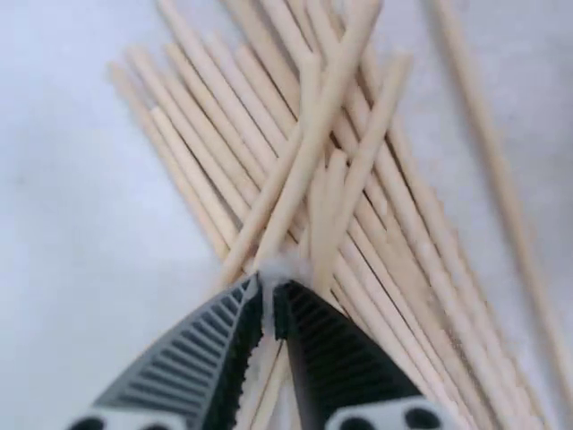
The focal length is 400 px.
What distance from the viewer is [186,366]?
9.1 cm

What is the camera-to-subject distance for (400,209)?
4.80 inches

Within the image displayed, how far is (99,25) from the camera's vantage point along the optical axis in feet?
0.386

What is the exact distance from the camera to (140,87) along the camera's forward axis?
12.2cm

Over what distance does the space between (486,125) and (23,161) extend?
14.3 cm

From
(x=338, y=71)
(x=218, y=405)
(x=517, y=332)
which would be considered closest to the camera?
(x=218, y=405)

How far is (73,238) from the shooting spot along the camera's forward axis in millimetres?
139

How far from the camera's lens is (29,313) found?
0.149m

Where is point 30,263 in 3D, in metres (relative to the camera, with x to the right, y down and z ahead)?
(-0.091, 0.017, 0.143)

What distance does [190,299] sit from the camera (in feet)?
0.461

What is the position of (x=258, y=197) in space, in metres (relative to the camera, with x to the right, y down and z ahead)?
(-0.009, -0.006, 0.126)

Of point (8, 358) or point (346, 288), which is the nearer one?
point (346, 288)

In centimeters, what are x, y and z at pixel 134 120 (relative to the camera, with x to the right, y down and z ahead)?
(-4.7, -2.9, 12.5)

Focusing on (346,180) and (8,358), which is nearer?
(346,180)

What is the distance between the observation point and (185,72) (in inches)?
4.71

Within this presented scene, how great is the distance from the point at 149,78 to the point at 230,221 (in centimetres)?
4.9

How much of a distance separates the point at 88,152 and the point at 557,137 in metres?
0.139

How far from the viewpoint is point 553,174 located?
115 millimetres

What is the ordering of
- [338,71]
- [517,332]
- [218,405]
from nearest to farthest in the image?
1. [218,405]
2. [338,71]
3. [517,332]

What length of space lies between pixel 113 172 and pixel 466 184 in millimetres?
110

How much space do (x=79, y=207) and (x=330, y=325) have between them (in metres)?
0.092

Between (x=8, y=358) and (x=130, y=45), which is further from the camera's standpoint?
(x=8, y=358)
